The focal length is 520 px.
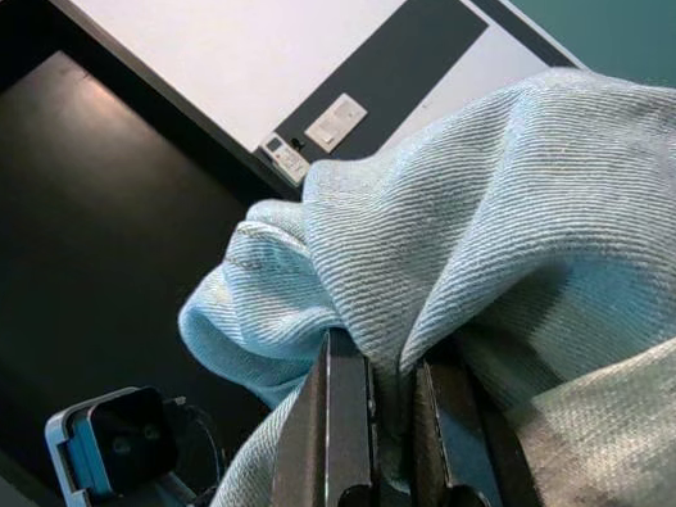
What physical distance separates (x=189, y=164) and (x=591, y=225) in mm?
1080

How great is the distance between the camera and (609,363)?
83mm

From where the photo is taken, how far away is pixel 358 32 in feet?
4.023

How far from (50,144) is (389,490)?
3.781 feet

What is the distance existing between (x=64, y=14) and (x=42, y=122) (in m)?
0.222

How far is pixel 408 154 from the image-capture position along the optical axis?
10.6 cm

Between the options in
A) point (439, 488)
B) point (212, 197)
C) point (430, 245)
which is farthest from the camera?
point (212, 197)

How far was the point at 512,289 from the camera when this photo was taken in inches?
3.54

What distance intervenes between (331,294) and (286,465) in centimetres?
2.9

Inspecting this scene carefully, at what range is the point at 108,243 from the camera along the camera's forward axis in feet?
3.362

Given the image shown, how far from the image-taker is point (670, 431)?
0.073m

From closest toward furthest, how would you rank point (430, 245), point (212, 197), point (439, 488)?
point (439, 488)
point (430, 245)
point (212, 197)

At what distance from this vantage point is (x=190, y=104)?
1061 millimetres

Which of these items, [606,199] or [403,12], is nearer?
[606,199]

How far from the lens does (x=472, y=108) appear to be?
10.9cm

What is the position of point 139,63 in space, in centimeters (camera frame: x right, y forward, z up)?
(-40.8, 105.9, 39.0)

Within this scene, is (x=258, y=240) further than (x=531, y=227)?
Yes

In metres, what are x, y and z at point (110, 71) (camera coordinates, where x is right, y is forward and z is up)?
(-0.474, 1.075, 0.380)

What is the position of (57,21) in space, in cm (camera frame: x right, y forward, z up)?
(-58.1, 106.5, 48.0)

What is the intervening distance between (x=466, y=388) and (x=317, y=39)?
1.241 meters

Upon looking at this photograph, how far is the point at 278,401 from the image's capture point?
133mm

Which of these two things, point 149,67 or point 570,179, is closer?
point 570,179
